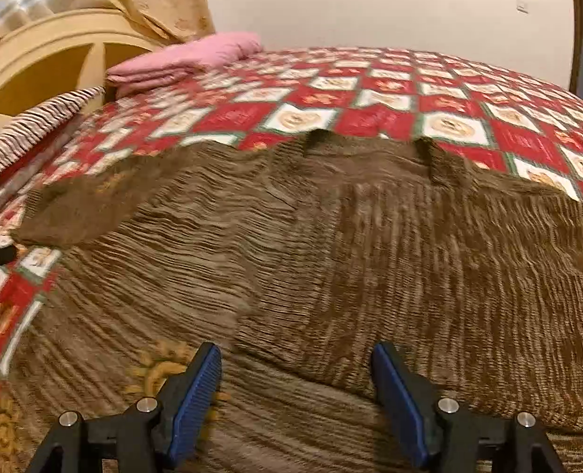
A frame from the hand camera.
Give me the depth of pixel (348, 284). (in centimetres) Pixel (348, 284) sits about 14.0 centimetres away.
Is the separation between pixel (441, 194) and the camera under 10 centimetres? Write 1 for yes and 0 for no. 0
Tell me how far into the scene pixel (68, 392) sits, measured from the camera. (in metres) Its depth is about 0.108 metres.
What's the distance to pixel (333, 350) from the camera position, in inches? Approximately 4.5 inches.
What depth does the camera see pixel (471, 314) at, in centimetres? I'd estimate 11.0 centimetres.
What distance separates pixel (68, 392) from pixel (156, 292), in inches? Just about 3.3 inches.
